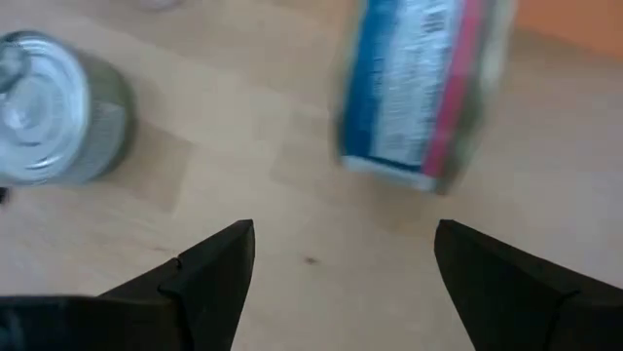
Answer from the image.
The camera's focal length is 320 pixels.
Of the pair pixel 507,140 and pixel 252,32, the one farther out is pixel 252,32.
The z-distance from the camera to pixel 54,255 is 216 millimetres.
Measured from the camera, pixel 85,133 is 168 millimetres away.
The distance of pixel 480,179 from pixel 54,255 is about 275 millimetres.
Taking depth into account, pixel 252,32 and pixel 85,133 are 108 millimetres apart.
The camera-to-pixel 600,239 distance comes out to 148 millimetres.
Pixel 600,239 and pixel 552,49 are 93 millimetres apart.
